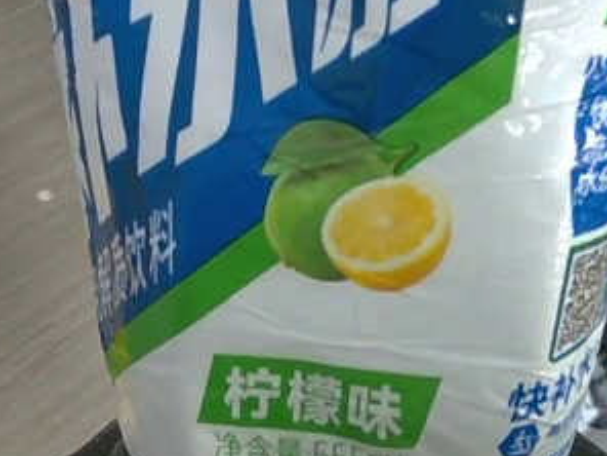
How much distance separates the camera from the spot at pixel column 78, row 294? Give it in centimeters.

The spot at pixel column 78, row 294 sits about 40.7 cm away.

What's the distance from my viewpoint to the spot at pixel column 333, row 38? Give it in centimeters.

I'd say 6.7 cm.

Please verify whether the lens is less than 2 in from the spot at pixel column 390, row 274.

No.

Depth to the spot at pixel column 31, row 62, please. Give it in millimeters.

About 415 mm.

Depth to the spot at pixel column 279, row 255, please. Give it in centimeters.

Somewhere near 7.3 cm.

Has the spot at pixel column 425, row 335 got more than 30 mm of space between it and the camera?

Yes.

